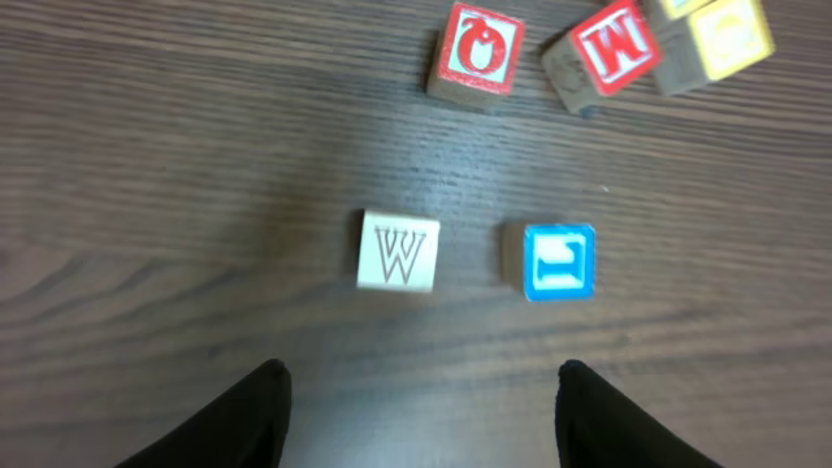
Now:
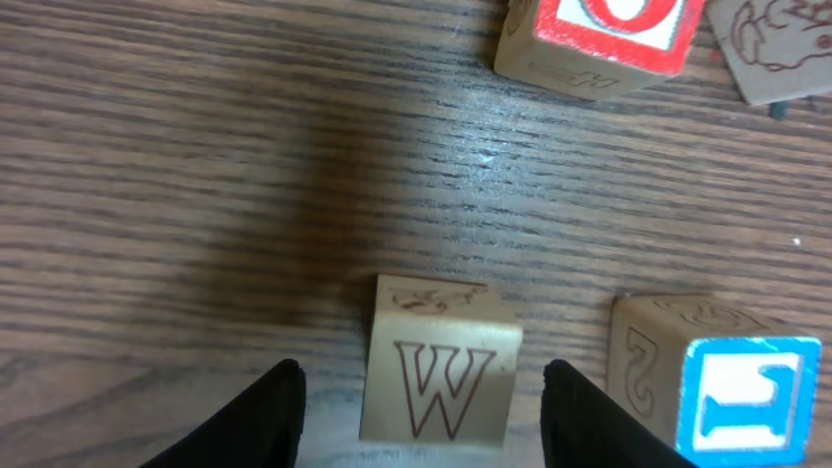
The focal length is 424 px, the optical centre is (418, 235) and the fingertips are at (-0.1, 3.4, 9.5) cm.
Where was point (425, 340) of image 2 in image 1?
[390, 226]
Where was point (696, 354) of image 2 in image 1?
[530, 235]
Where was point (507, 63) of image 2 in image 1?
[432, 89]
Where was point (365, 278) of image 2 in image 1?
[357, 211]
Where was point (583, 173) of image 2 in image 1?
[480, 150]
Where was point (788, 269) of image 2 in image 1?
[602, 205]
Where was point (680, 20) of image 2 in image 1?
[507, 68]
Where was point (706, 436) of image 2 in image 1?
[541, 280]
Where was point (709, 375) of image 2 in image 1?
[538, 246]
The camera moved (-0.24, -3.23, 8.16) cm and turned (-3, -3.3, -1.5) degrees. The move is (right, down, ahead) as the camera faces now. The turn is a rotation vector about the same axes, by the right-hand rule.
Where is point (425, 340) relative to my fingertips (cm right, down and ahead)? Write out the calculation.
Match in image 1: (390, 226)
Lens distortion: small
With the camera's turn undone = (390, 226) rotated by (3, 3.3, 1.5) degrees = (415, 203)
Disparity in y = 203 − 340 = -137 px
Pixels from centre = 203 − 235 = -32 px
Depth = (focal length × move down − pixels from centre × move ahead) / disparity = (424 × (-3.23) − (-32) × 8.16) / (-137) = (-1369.52 − (-261.12)) / (-137) = -1108.4 / (-137) = 8.1 cm
Right of the camera = (x − centre x) × depth / focal length = (425 − 418) × 8.1 / 424 = 0.1 cm
Down from the camera = (y − centre y) × depth / focal length = (340 − 235) × 8.1 / 424 = 2.0 cm
From the fingertips = (right, down, depth) − fingertips = (0.1, 2.0, 8.1) − (-0.1, 3.4, 9.5) = (0.2, -1.4, -1.4) cm
Is that point where the fingertips would close? no
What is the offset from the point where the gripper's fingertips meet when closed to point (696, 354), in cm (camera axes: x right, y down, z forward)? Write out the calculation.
Match in image 1: (530, 235)
Lens distortion: small
With the camera's turn undone = (530, 235) rotated by (3, 3.3, 1.5) degrees = (557, 216)
Disparity in x = 557 − 696 = -139 px
Pixels from centre = 557 − 418 = 139 px
Depth = (focal length × move right − pixels from centre × move ahead) / disparity = (424 × (-0.24) − 139 × 8.16) / (-139) = (-101.76 − 1134.24) / (-139) = -1236 / (-139) = 8.9 cm
Right of the camera = (x − centre x) × depth / focal length = (696 − 418) × 8.9 / 424 = 5.8 cm
Down from the camera = (y − centre y) × depth / focal length = (354 − 235) × 8.9 / 424 = 2.5 cm
From the fingertips = (right, down, depth) − fingertips = (5.8, 2.5, 8.9) − (-0.1, 3.4, 9.5) = (5.9, -0.9, -0.6) cm
Is that point where the fingertips would close? no
